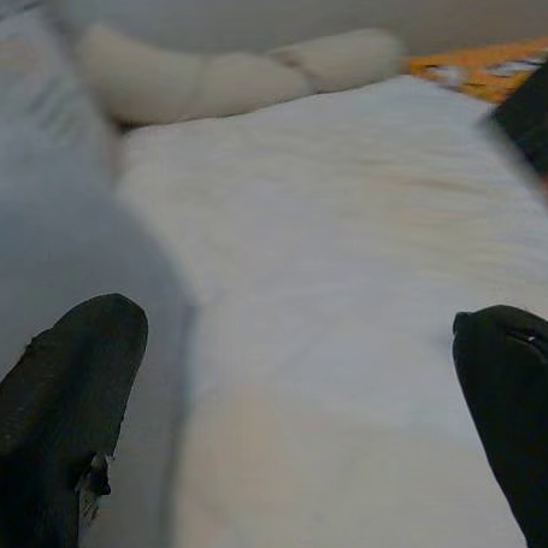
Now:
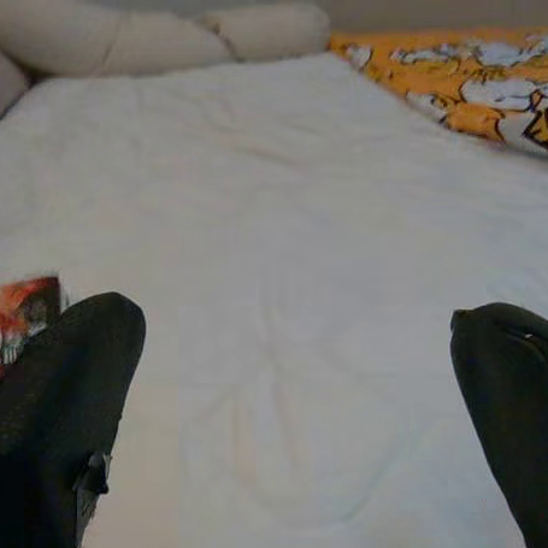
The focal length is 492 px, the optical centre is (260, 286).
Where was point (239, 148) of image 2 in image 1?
[394, 182]
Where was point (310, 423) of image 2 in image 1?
out of view
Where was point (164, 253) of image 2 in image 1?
[409, 301]
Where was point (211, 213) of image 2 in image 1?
[423, 253]
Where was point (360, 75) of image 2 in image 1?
[456, 93]
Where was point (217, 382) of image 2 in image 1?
out of view
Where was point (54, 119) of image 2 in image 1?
[176, 169]
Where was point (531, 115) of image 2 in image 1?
out of view
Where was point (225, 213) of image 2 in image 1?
[438, 251]
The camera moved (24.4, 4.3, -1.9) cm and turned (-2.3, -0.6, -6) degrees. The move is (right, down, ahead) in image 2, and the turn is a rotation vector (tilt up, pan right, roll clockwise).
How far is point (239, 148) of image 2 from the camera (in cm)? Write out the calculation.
In image 1: (394, 182)
Lens distortion: small
With the camera's turn undone = (394, 182) rotated by (2.3, 0.6, 6) degrees = (412, 176)
Disparity in x = 412 - 239 = 173 px
Pixels from centre = 412 - 260 = 152 px
Depth = (focal length · move right - pixels from centre · move ahead) / disparity = (492 · 24.4 - 152 · (-1.9)) / 173 = (12004.8 - (-288.8)) / 173 = 12293.6 / 173 = 71.1 cm
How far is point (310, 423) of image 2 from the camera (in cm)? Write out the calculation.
In image 1: out of view, so can't triangulate
Depth ≈ 32.6 cm
